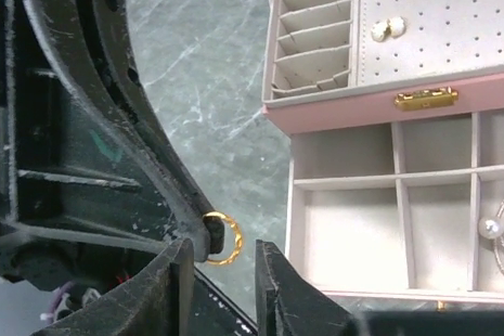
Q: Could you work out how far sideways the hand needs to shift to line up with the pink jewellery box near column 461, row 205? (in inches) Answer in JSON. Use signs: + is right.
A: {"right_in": 6.2}
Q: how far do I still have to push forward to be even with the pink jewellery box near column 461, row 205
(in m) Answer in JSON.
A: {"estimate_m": 0.124}
